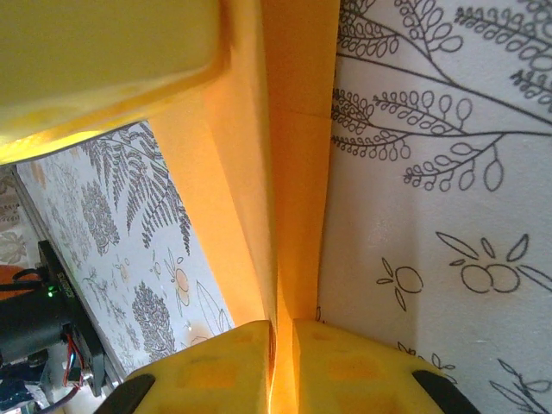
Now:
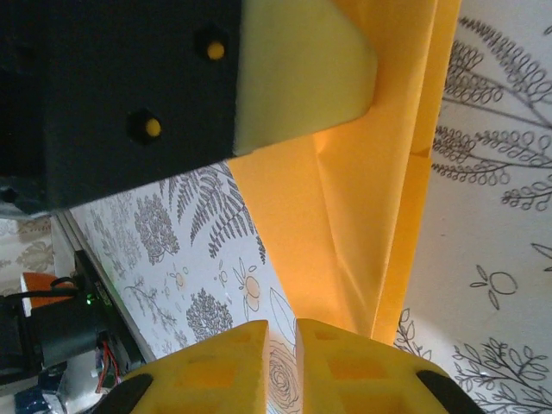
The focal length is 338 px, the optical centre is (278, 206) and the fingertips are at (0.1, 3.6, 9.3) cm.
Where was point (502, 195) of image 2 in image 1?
[404, 172]
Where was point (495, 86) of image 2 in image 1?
[390, 34]
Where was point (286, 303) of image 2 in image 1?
[211, 297]
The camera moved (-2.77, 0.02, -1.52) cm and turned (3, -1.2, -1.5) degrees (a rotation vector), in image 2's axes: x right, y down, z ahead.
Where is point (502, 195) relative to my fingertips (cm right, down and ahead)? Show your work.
Match in image 1: (404, 172)
Lens distortion: small
Corrected for the turn = (404, 172) rotated by (-3, 1.2, 1.5) degrees = (412, 193)
Shift in x = 412 - 502 = -90 px
Pixels from centre = 412 - 278 = 134 px
Depth = (focal length * move right - pixels from centre * move ahead) / shift = (338 * (-2.77) - 134 * (-1.52)) / (-90) = (-936.26 - (-203.68)) / (-90) = -732.58 / (-90) = 8.1 cm
Right of the camera = (x - centre x) * depth / focal length = (502 - 278) * 8.1 / 338 = 5.4 cm
Down from the camera = (y - centre y) * depth / focal length = (195 - 206) * 8.1 / 338 = -0.3 cm
From the fingertips = (right, down, depth) - fingertips = (5.4, -0.3, 8.1) - (0.1, 3.6, 9.3) = (5.3, -3.9, -1.2) cm
Is that point where the fingertips would close? no
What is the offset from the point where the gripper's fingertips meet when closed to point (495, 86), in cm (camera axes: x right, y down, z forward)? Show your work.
Match in image 1: (390, 34)
Lens distortion: small
Corrected for the turn = (390, 34) rotated by (-3, 1.2, 1.5) degrees = (399, 58)
Shift in x = 399 - 495 = -96 px
Pixels from centre = 399 - 278 = 121 px
Depth = (focal length * move right - pixels from centre * move ahead) / shift = (338 * (-2.77) - 121 * (-1.52)) / (-96) = (-936.26 - (-183.92)) / (-96) = -752.34 / (-96) = 7.8 cm
Right of the camera = (x - centre x) * depth / focal length = (495 - 278) * 7.8 / 338 = 5.0 cm
Down from the camera = (y - centre y) * depth / focal length = (86 - 206) * 7.8 / 338 = -2.8 cm
From the fingertips = (right, down, depth) - fingertips = (5.0, -2.8, 7.8) - (0.1, 3.6, 9.3) = (4.9, -6.4, -1.5) cm
Is that point where the fingertips would close? no
